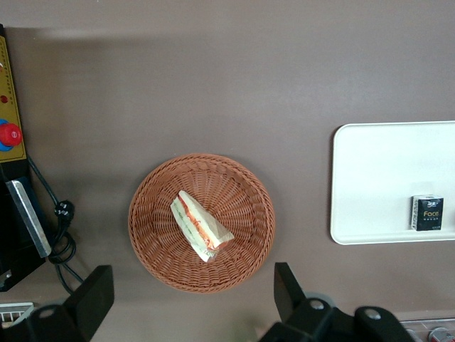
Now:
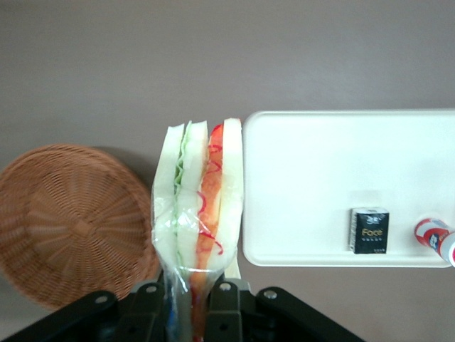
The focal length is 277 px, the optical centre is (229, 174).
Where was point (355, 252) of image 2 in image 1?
[417, 230]
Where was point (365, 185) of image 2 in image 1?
[422, 178]
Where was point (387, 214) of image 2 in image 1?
[441, 199]
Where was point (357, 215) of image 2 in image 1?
[418, 201]
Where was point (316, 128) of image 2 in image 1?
[386, 136]
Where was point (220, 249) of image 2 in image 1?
moved
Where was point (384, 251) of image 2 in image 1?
[439, 228]
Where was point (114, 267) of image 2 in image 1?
[226, 252]
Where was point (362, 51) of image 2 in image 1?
[421, 77]
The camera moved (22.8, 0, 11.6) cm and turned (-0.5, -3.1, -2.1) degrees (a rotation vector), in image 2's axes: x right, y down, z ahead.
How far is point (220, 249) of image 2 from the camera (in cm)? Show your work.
Match in image 1: it moved, so can't triangulate
Depth by eye ≈ 12.7 cm
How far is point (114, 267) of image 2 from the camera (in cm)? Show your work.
Match in image 1: (226, 252)
Lens distortion: small
With the camera's turn undone = (226, 252) rotated by (0.5, 3.1, 2.1) degrees = (238, 250)
Shift in x = 238 − 114 = 124 px
Pixels from centre = 238 − 229 = 9 px
Depth = (focal length × move right − pixels from centre × move ahead) ÷ shift = (277 × 22.8 − 9 × 11.6) ÷ 124 = (6315.6 − 104.4) ÷ 124 = 6211.2 ÷ 124 = 50.1 cm
